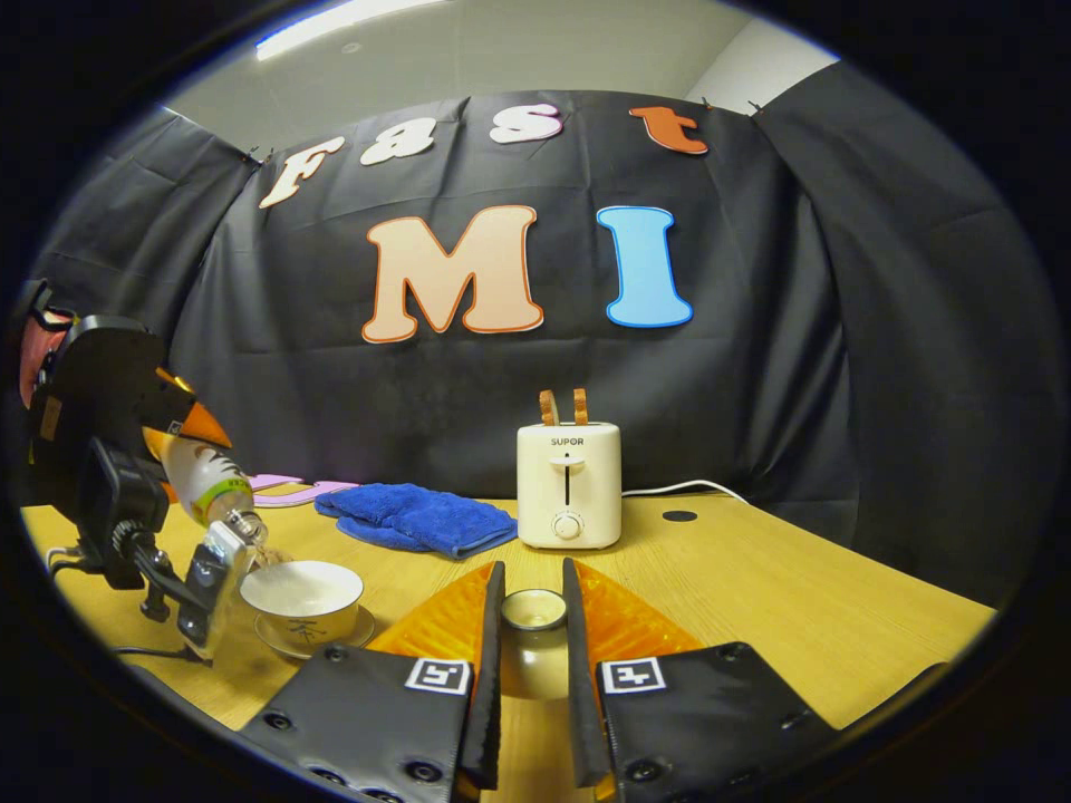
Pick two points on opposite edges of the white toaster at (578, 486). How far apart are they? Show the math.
Actual span ≈ 13.4 cm
Opposite edges: (517, 486), (620, 486)
Apparent span = 620 - 517 = 103 px
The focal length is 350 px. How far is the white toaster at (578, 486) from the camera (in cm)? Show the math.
Depth = focal length * actual span / apparent span = 350 * 13.4 / 103 = 45.5 cm
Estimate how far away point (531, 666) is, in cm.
8.6
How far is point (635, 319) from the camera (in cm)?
70.5
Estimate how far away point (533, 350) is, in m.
0.723
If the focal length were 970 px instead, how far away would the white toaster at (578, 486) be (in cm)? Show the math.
Depth = focal length * actual span / apparent span = 970 * 13.4 / 103 = 126.2 cm
